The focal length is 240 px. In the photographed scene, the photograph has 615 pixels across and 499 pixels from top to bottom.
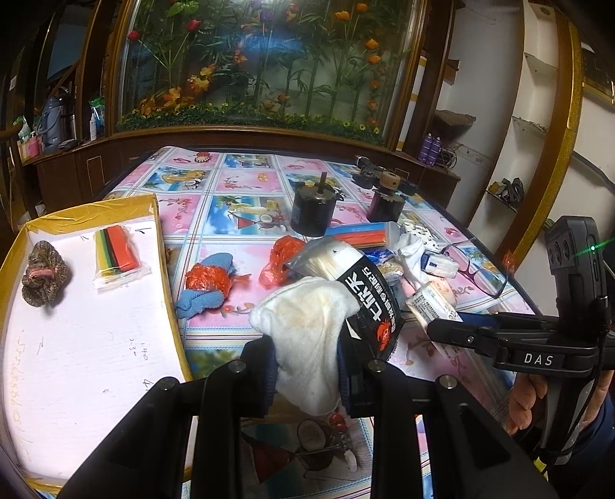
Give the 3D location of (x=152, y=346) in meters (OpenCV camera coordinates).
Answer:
(-0.127, 0.073, 0.155)

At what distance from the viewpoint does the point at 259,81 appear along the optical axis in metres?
1.060

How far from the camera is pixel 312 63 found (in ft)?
3.463

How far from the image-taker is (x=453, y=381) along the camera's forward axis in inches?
2.49

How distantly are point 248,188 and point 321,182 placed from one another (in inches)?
7.51

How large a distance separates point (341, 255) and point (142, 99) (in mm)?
1541

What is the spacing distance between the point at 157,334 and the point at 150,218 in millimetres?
190

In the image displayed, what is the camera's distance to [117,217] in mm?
247

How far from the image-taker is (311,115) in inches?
49.89

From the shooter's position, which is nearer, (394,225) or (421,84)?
(394,225)

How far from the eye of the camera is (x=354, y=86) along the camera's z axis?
1195mm

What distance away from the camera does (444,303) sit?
6.83 inches

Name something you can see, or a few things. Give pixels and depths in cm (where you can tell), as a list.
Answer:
- stained white cloth (308,338): 9.5 cm
- brown scrunchie (44,273)
- blue cloth (204,299): 19.0 cm
- yellow-rimmed tray (128,326): 16.0 cm
- black crab-print bag (369,303): 18.7 cm

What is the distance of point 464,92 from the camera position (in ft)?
4.039

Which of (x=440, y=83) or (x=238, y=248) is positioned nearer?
(x=238, y=248)

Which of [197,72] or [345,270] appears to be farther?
[197,72]

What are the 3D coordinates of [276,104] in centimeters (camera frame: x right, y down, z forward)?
(-18.1, -91.0, 117.5)

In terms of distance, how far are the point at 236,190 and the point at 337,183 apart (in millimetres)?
248
